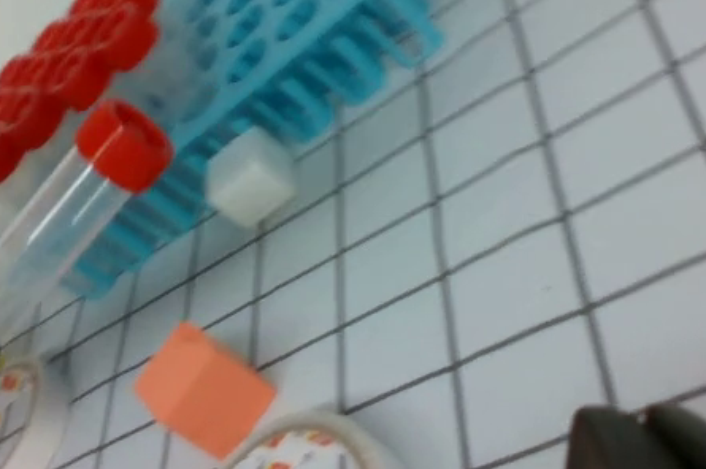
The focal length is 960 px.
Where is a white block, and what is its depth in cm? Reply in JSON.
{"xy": [253, 176], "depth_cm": 42.9}
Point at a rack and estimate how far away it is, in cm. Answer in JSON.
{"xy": [287, 27], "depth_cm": 43.9}
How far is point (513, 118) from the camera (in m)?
0.37
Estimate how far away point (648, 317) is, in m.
0.28
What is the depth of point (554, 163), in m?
0.34
